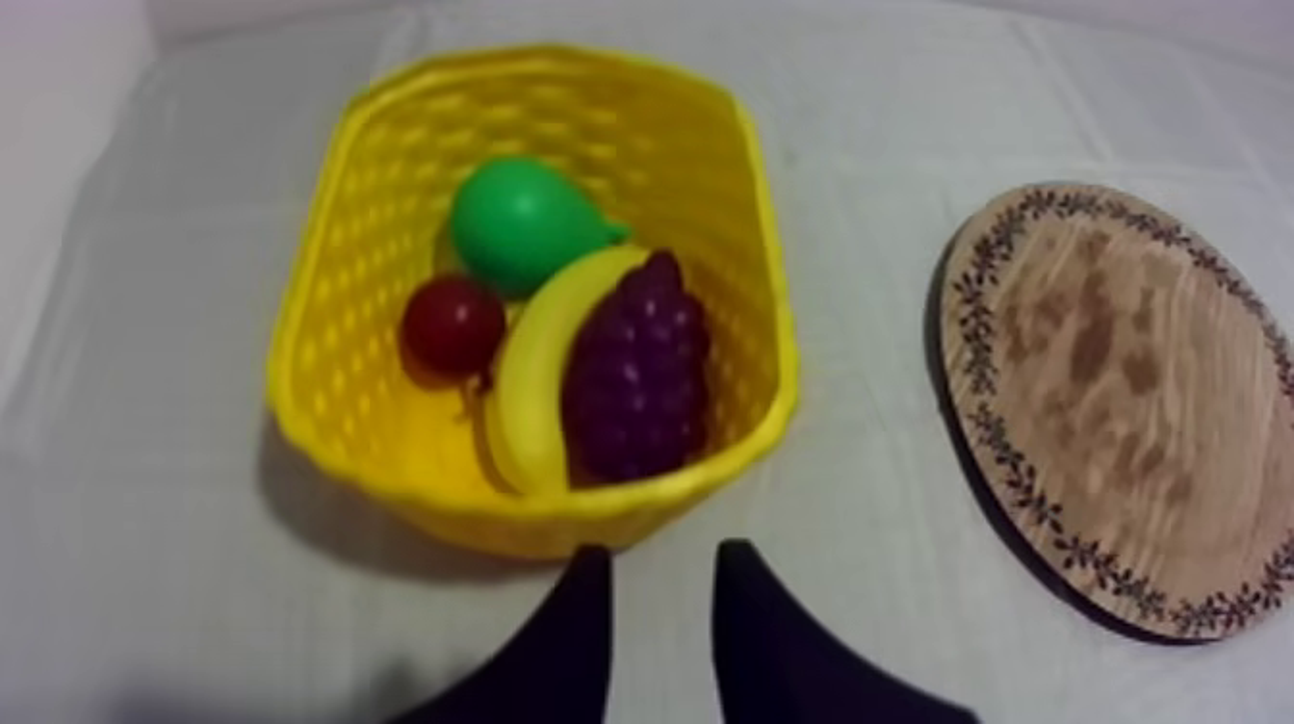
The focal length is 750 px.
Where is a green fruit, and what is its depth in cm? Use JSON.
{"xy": [528, 224], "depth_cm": 33.4}
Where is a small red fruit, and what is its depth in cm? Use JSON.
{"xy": [455, 320], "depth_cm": 32.0}
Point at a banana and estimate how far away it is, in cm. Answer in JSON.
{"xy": [522, 403], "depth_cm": 29.7}
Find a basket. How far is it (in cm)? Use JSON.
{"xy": [630, 124], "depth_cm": 34.8}
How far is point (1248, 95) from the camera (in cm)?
50.8
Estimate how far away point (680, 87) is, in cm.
32.3
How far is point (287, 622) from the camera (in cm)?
28.6
